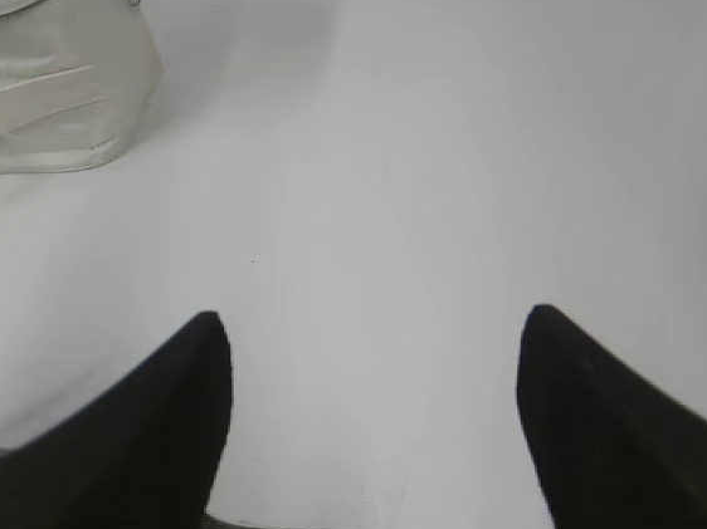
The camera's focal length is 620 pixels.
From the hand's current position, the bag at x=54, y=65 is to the left.
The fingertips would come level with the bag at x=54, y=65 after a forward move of 300 mm.
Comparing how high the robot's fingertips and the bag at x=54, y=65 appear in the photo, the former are lower.
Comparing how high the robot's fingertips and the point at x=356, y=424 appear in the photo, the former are higher.
